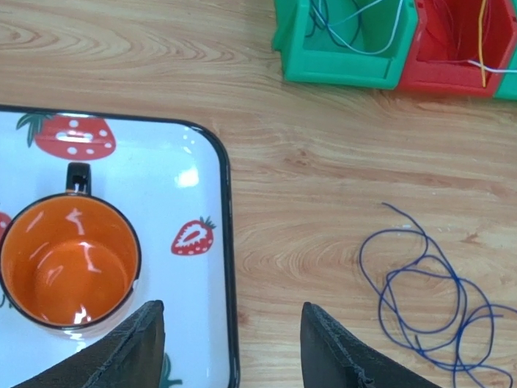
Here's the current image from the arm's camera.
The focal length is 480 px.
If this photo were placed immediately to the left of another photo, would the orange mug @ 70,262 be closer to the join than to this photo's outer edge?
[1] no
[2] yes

[1]

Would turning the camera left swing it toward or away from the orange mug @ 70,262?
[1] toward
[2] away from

[1]

